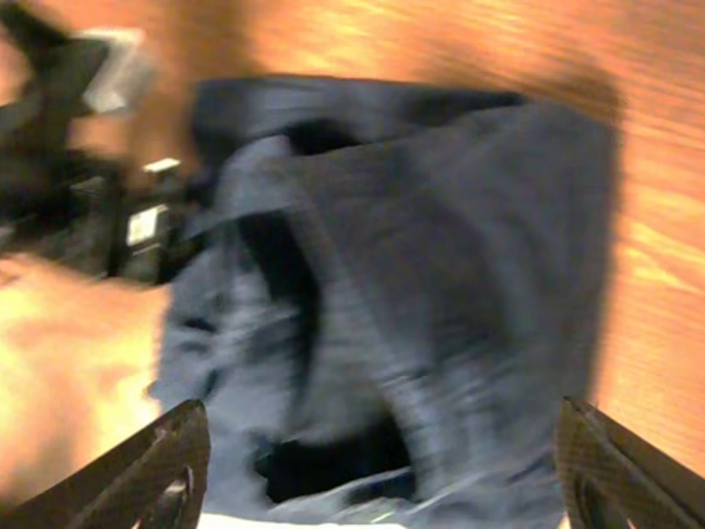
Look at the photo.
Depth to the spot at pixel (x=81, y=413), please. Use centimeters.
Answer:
40.3
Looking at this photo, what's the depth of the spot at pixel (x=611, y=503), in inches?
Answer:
2.8
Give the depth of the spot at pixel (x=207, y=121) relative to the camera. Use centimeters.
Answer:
34.3
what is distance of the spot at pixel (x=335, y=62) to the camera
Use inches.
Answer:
12.4
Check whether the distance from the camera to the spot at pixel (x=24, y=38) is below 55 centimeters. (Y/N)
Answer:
Y
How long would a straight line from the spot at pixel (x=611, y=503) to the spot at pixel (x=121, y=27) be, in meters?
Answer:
0.411
